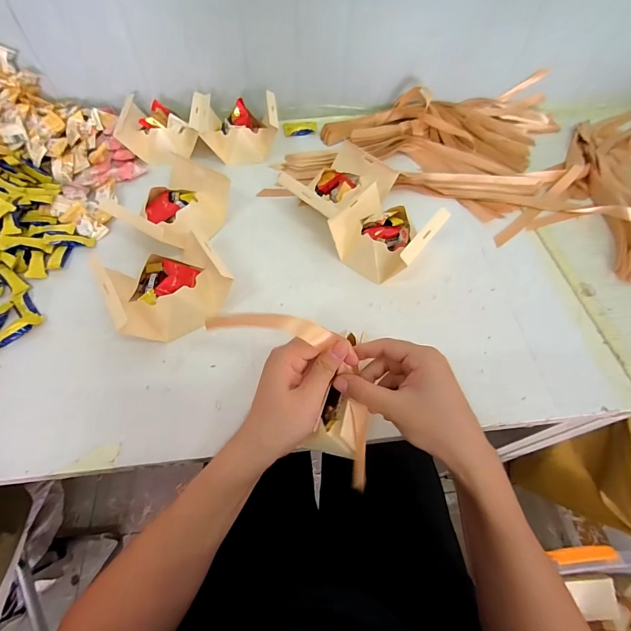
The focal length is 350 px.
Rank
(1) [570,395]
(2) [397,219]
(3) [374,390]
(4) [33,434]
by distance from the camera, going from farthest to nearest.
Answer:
(2) [397,219], (1) [570,395], (4) [33,434], (3) [374,390]

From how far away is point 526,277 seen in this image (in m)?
0.538

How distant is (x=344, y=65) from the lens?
2.293 feet

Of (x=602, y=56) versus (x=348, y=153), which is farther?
(x=602, y=56)

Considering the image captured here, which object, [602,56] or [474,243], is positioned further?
[602,56]

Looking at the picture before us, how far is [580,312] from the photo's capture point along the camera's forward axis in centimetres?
51.0

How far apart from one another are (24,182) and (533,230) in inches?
34.33

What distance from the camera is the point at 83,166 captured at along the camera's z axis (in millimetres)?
633

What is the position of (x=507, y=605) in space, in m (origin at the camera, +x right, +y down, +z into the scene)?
(0.172, 0.260, 0.312)

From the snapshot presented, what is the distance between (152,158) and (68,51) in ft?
0.726

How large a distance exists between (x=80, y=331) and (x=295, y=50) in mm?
637

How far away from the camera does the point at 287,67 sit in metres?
0.693

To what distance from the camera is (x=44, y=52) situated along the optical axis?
2.048ft

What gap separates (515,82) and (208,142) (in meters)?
0.663

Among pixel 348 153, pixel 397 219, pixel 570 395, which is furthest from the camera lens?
pixel 348 153

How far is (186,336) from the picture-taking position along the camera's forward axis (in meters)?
0.472

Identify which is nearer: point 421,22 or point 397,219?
point 397,219

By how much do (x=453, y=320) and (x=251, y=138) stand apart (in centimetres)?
49.8

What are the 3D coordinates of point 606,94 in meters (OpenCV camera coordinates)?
(0.653, -0.496, 0.781)

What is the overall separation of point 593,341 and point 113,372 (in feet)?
2.116

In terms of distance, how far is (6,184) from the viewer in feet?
1.865

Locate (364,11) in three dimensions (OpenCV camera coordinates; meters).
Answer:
(0.090, -0.556, 0.636)

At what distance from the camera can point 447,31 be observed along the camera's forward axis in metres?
0.687
